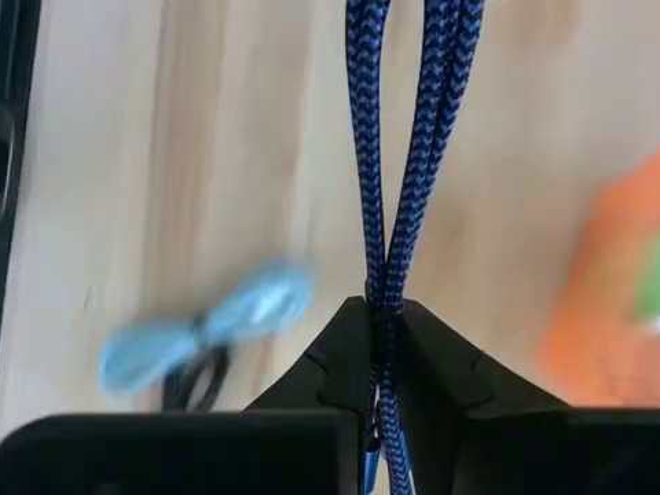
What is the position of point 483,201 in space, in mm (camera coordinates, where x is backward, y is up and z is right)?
(-216, 23, 75)

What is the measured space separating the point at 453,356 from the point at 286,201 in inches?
6.22

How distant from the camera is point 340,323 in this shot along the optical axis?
8.9 cm

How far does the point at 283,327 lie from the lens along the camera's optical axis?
8.69 inches

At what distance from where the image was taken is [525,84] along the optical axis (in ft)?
0.71

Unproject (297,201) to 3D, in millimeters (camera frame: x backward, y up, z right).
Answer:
(-221, 23, -16)

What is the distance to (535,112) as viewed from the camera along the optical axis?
0.21 meters

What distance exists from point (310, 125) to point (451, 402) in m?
0.18

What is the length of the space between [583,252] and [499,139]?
0.07 metres

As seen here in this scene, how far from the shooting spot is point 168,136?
224mm

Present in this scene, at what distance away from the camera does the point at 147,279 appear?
224mm

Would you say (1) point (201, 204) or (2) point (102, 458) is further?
(1) point (201, 204)

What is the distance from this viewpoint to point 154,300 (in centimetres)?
22.4

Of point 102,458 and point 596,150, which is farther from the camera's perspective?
point 596,150

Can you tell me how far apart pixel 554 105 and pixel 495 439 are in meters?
0.21

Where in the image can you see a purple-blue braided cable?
(421, 158)

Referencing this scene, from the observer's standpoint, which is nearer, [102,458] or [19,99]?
[102,458]

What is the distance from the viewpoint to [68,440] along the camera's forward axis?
0.110 feet
